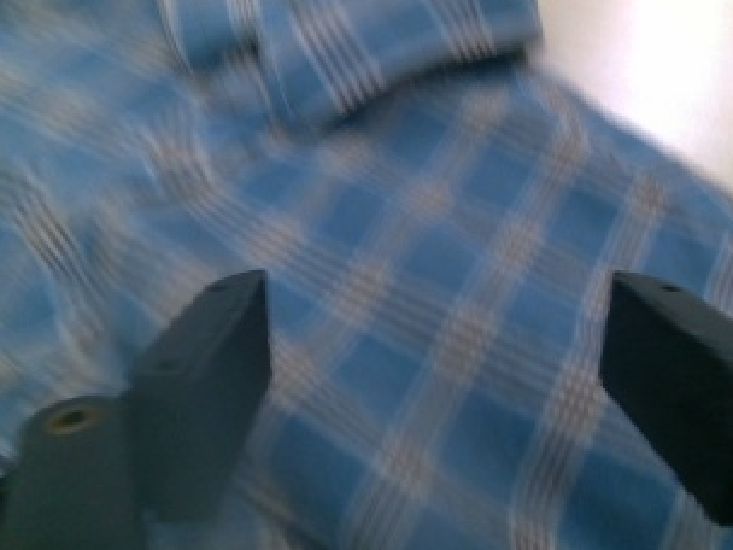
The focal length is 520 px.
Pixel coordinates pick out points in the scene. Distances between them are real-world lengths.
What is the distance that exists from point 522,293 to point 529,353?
0.019 meters

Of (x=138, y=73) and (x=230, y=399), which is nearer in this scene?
(x=230, y=399)

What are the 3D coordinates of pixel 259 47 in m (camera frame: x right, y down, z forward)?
(-0.041, -0.089, 0.204)

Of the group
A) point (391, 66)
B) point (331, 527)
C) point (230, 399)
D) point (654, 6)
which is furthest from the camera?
point (654, 6)

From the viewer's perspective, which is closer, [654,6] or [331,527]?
[331,527]

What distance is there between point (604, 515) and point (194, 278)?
0.430 ft

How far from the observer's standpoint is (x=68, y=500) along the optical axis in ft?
0.174

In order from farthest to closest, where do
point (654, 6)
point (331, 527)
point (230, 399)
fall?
point (654, 6), point (331, 527), point (230, 399)

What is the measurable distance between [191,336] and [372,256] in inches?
3.55

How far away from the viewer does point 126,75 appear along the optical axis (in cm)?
21.2

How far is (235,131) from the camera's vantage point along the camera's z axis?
0.193m

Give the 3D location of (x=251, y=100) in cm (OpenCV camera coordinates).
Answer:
(-4.3, -6.6, 20.0)

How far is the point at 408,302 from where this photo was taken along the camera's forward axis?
0.157m

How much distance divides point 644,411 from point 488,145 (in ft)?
0.391

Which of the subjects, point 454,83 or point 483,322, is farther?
point 454,83

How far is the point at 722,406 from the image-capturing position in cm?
7.0

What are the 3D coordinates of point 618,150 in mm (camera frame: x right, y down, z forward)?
(91, -45, 185)

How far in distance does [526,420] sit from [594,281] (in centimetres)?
5.0

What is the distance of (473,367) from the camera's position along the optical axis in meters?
0.148

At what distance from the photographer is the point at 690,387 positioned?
0.250 feet

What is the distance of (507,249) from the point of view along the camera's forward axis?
164 millimetres

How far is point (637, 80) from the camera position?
0.726ft

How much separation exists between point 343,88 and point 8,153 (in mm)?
123
